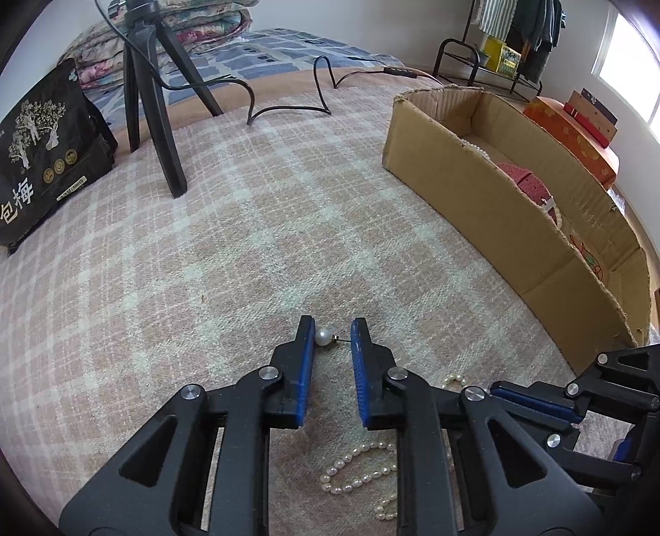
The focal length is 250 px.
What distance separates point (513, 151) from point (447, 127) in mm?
91

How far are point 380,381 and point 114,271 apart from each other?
174 millimetres

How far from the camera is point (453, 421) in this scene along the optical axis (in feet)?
0.20

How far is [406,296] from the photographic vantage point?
0.13 m

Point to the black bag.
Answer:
(45, 156)

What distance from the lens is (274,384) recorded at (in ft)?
0.24

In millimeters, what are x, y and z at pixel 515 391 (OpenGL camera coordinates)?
(95, -68, -92)

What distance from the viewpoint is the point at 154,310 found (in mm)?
117

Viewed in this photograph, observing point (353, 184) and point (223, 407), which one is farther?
point (353, 184)

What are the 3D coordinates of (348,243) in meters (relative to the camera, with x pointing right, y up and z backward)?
(0.011, 0.010, -0.150)

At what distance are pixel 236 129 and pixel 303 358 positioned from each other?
226 millimetres

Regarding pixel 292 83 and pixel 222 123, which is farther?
pixel 292 83

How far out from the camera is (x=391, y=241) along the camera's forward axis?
153mm

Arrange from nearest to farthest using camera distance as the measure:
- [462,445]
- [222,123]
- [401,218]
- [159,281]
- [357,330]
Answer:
[462,445] < [357,330] < [159,281] < [401,218] < [222,123]

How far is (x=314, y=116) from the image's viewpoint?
0.771 ft

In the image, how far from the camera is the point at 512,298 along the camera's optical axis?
0.14 metres

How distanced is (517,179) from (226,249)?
18.1cm

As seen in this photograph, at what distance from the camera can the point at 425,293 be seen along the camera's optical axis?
0.443 feet
